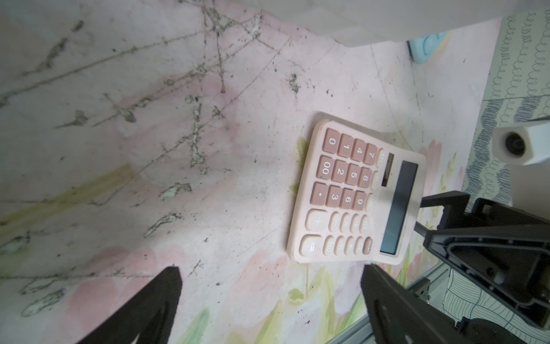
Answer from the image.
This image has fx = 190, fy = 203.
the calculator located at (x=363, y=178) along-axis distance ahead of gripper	10.4 centimeters
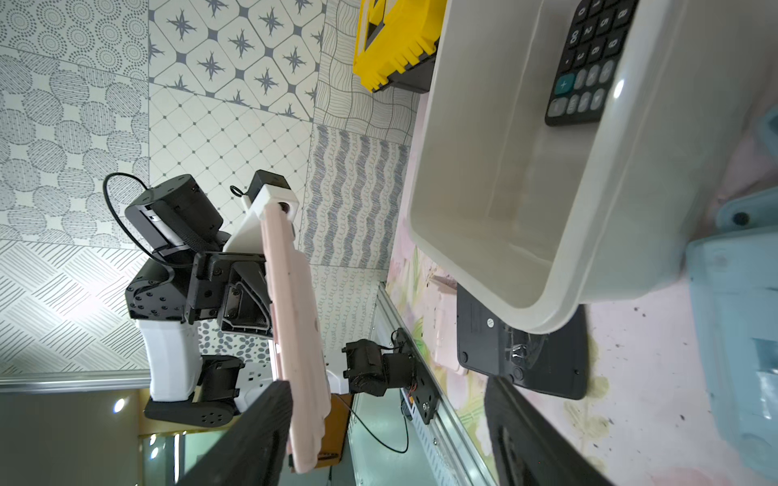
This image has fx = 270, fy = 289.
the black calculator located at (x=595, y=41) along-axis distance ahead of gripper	24.1 centimeters
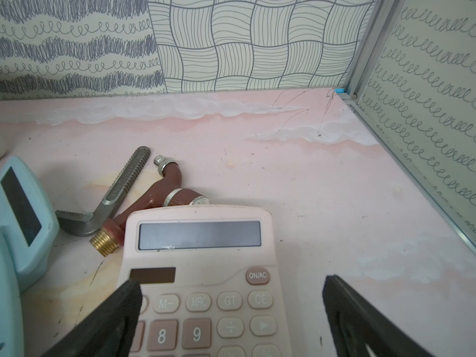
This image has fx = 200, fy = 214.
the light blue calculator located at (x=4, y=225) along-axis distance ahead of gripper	7.3 centimeters
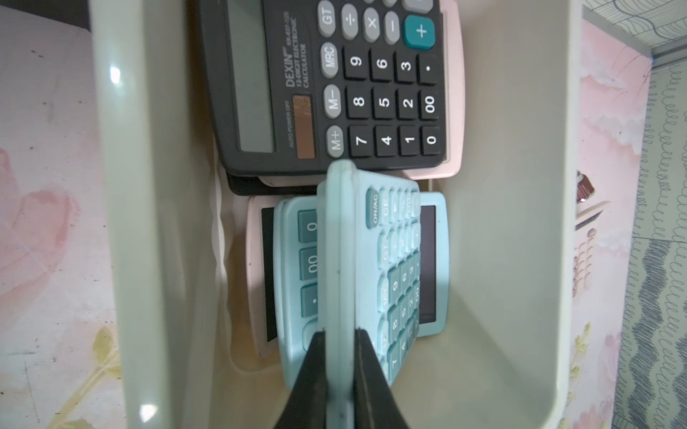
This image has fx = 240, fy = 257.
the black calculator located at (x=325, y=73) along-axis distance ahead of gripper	8.7 centimeters
